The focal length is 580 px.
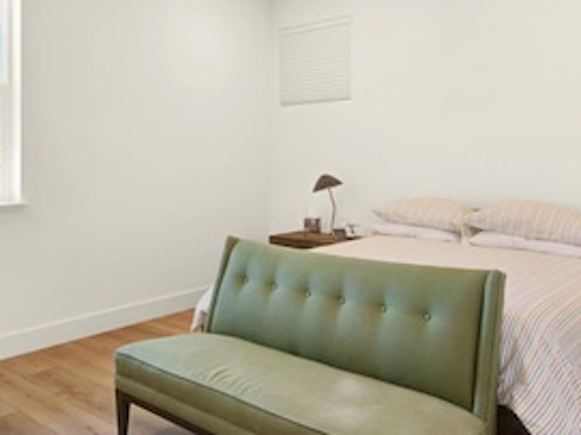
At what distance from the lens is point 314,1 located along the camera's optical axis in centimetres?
487

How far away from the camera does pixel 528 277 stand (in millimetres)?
2977

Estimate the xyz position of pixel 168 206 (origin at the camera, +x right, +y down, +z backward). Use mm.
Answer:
(-941, -85, -4257)

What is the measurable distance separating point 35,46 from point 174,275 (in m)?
1.99

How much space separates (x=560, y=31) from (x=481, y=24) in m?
0.48

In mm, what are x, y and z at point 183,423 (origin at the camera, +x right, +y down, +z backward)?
(-413, 752, -2160)

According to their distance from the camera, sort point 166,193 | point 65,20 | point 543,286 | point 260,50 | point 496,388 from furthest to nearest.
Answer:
point 260,50 > point 166,193 > point 65,20 > point 543,286 > point 496,388

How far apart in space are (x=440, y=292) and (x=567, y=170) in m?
2.25

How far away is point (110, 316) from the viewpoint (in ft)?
12.6

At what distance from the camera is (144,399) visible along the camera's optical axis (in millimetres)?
2266

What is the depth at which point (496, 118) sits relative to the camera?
421 cm

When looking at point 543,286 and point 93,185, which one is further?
point 93,185

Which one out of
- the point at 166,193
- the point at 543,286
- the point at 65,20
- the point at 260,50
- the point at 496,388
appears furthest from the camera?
the point at 260,50

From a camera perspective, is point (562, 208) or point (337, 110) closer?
point (562, 208)

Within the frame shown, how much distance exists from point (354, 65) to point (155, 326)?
2540 mm

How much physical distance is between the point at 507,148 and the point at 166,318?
2.62m

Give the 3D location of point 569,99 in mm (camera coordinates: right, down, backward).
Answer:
(1666, -754, -3969)

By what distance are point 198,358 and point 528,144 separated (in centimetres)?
283

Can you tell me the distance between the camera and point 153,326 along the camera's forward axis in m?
4.00

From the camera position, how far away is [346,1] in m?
4.70

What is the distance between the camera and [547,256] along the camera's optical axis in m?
3.61

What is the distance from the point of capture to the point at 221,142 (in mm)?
4708

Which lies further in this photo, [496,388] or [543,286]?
[543,286]
